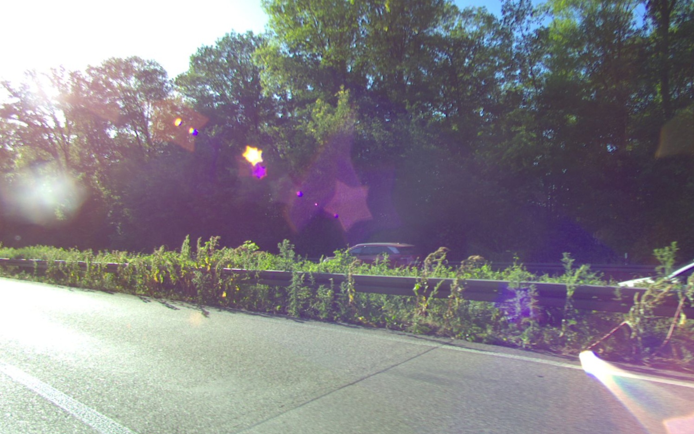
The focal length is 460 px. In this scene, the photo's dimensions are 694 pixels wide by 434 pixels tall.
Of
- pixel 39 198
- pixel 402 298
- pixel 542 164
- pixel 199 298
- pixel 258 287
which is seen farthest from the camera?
pixel 39 198

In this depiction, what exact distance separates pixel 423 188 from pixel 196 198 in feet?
65.6

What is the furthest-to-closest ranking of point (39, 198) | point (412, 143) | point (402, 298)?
point (39, 198), point (412, 143), point (402, 298)

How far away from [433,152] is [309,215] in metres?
12.1

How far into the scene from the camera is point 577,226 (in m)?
24.6

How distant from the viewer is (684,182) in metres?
21.1

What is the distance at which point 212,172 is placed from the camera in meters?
41.2

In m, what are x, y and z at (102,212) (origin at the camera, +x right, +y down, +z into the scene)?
(-28.84, -0.46, 56.64)

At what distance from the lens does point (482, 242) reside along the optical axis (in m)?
26.4

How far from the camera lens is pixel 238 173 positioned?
39.7 m

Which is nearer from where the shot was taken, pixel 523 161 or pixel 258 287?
pixel 258 287

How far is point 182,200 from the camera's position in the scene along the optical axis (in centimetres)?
4354

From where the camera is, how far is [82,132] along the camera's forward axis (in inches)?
2982

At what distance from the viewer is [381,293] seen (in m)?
8.52

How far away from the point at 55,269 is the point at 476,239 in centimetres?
2025

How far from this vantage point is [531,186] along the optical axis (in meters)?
24.2

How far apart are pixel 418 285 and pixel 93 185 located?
6833 cm

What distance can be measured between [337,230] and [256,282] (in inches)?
908

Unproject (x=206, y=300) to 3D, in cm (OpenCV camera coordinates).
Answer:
(-315, 184, 1057)

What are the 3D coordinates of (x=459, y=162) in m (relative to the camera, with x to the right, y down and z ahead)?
(6.84, -3.19, 27.81)

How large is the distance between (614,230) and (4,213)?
253 ft

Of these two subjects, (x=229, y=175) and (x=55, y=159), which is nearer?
(x=229, y=175)

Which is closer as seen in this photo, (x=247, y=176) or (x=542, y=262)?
(x=542, y=262)
